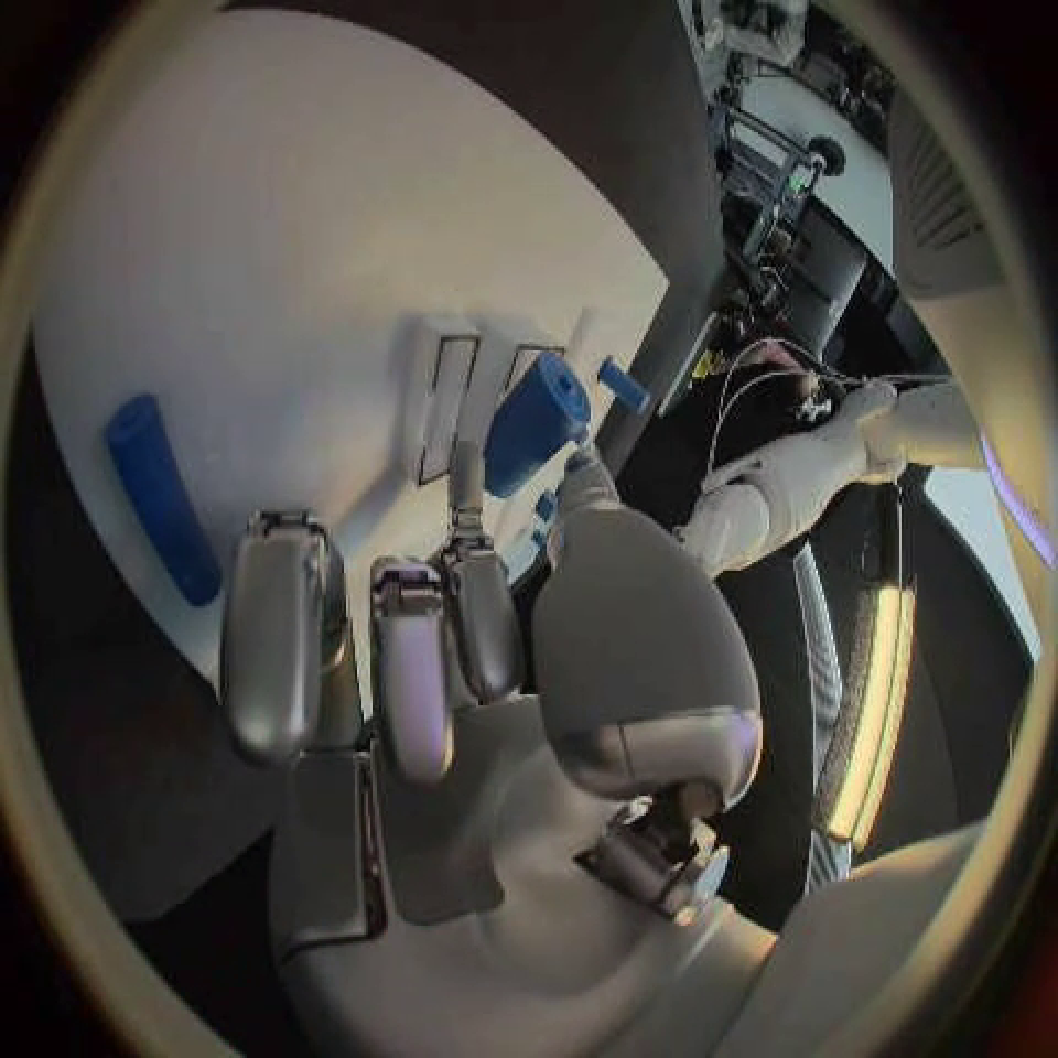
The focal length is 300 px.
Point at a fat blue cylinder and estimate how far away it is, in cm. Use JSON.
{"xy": [549, 408], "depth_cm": 12.1}
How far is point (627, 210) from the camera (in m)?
0.13
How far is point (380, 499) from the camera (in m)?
0.13
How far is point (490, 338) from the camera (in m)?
0.10
